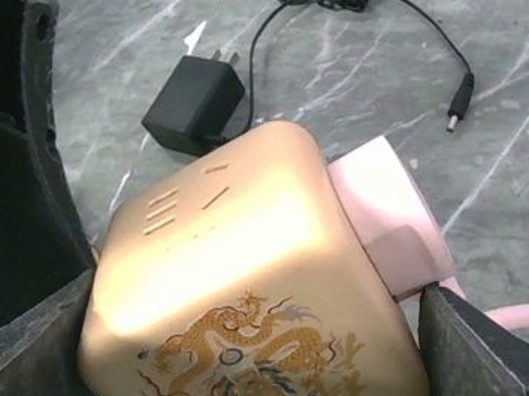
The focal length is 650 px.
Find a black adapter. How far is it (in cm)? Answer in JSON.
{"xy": [202, 93], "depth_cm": 34.7}
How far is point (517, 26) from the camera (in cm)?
33.4
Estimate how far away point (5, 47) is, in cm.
16.9
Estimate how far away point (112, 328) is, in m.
0.12
